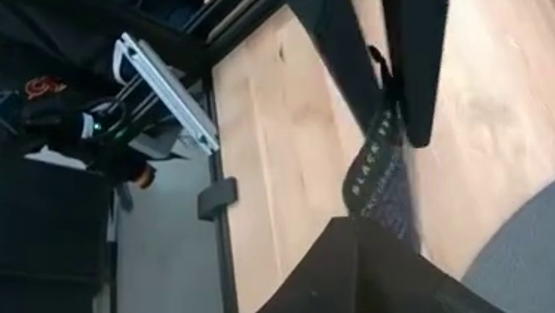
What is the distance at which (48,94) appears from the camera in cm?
64.6

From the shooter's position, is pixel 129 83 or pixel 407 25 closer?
pixel 407 25

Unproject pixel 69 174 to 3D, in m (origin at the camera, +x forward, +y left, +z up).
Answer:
(2.316, 0.972, -0.083)

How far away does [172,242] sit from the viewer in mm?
1988

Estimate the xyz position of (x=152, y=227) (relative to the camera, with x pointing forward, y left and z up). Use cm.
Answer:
(214.6, 54.4, -31.2)

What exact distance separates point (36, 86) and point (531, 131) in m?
0.591

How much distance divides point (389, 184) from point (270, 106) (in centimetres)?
36.1

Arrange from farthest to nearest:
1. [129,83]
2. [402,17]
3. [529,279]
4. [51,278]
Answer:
[51,278]
[129,83]
[529,279]
[402,17]

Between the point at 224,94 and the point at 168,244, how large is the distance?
1.585 m

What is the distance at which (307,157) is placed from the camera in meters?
0.417

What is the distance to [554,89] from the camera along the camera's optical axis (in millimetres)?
278

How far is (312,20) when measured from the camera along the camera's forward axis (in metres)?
0.112

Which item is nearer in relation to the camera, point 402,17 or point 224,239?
point 402,17

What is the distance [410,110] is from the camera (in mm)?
117

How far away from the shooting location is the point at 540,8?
0.971 ft

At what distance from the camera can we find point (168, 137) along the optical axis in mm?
652

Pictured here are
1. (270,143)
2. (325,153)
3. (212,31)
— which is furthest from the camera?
(212,31)

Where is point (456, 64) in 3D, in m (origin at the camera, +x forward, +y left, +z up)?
(0.331, -0.126, 0.065)

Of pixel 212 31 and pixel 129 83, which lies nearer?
pixel 212 31

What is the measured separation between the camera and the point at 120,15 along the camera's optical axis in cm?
48.8

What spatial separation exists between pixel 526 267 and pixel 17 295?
208.4 centimetres

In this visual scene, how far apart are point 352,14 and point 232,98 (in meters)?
0.419

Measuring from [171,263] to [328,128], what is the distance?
1684 millimetres
